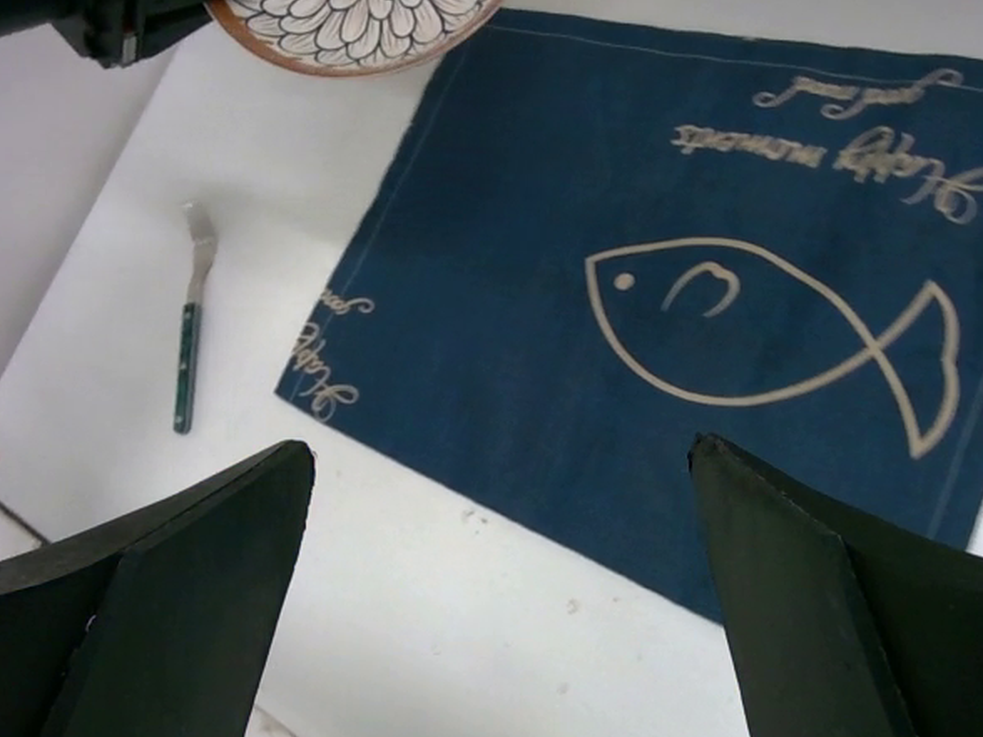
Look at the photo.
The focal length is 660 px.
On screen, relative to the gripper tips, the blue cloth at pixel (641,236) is higher.
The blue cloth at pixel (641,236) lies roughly 12.7 inches from the fingertips.
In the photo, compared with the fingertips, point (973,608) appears lower.
